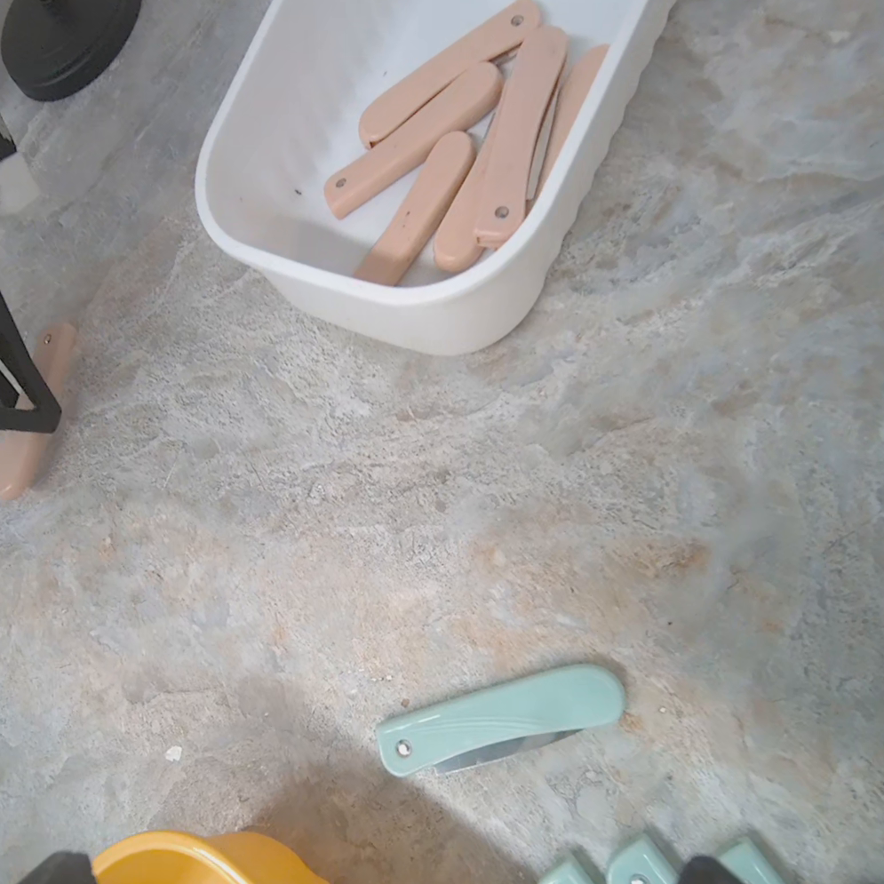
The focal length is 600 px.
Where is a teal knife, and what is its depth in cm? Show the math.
Position in the image: (537, 709)
Opposite edges: (381, 757), (620, 683)
Apparent size = √((620 - 381)² + (757 - 683)²) = 250 px
True size ≈ 9.9 cm
Distance from the camera = focal length · true size / apparent size = 600 · 9.9 / 250 = 23.8 cm
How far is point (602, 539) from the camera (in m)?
0.247
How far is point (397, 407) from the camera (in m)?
0.293
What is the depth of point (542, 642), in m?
0.247
